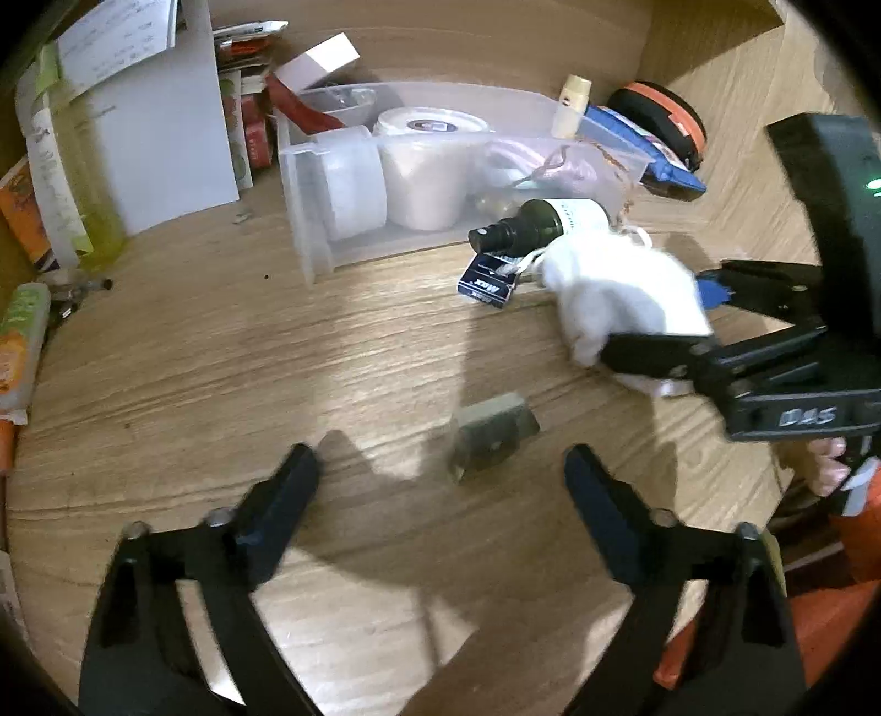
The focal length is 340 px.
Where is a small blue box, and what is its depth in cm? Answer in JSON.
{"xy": [488, 281], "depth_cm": 17.4}
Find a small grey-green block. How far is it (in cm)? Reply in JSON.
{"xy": [493, 433], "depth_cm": 10.3}
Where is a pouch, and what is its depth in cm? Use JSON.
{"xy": [623, 292], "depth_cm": 13.0}
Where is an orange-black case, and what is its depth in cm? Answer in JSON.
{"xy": [661, 116], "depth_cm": 27.4}
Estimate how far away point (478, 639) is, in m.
0.089
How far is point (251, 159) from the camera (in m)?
0.216
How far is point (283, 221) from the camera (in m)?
0.202
